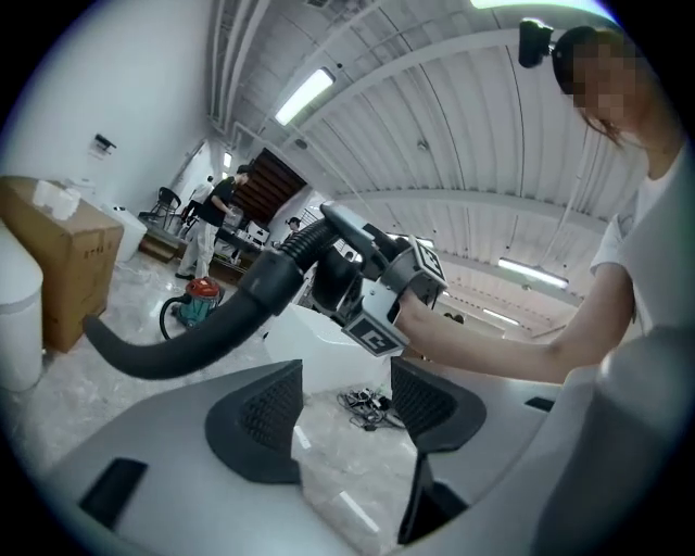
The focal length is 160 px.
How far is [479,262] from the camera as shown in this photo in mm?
2987

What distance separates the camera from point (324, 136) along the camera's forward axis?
2084mm

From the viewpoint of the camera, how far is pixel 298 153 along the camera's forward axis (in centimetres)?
278.2

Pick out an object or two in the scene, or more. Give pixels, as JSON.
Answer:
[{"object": "hose", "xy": [206, 326]}]

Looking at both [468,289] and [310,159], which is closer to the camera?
[310,159]

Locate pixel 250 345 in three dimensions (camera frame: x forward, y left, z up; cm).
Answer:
(156.1, 104.7, -71.2)

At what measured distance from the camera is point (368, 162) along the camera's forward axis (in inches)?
89.33

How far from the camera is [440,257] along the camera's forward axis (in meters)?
3.62

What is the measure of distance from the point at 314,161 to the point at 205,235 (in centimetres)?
245.7

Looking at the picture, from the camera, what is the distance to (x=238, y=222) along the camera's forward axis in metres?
3.38

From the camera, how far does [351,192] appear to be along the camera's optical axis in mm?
3416

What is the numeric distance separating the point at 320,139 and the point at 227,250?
293.4 cm

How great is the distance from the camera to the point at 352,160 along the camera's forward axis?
2386 mm

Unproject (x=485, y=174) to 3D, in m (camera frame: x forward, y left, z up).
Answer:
(1.349, -1.591, 1.218)

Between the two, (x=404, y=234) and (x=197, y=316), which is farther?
(x=404, y=234)

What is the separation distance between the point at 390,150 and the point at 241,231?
2992mm

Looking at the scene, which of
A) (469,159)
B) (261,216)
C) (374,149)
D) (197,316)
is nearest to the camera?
(197,316)

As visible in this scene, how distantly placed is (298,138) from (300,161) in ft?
2.50
